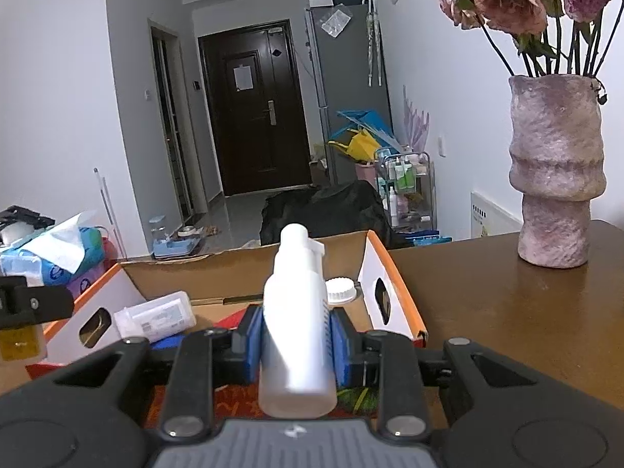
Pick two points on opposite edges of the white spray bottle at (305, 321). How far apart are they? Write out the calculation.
True size ≈ 2.2 cm
Edge pixels: (264, 321), (328, 321)
Apparent size = 328 - 264 = 64 px
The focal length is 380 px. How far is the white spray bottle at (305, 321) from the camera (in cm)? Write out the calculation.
Depth = focal length * true size / apparent size = 380 * 2.2 / 64 = 13.1 cm
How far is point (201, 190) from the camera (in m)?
3.945
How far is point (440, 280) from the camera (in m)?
0.440
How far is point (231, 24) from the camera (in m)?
4.173
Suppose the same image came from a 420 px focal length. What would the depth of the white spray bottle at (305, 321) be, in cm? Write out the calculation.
Depth = focal length * true size / apparent size = 420 * 2.2 / 64 = 14.4 cm
